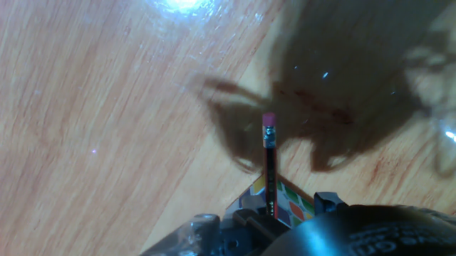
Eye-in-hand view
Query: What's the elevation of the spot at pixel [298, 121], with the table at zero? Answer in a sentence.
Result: It's 0.0cm up.
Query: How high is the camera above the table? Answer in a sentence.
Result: The camera is at 22.4cm.
